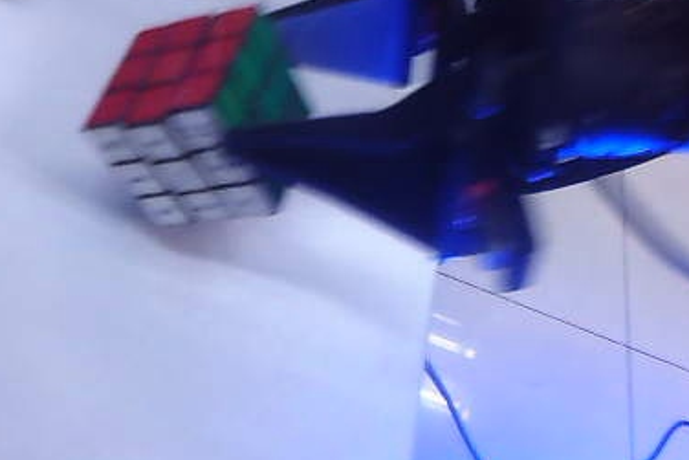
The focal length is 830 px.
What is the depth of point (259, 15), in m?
0.31
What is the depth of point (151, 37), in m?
0.33
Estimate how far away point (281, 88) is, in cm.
31.7
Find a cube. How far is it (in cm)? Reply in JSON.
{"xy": [207, 76], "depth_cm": 29.6}
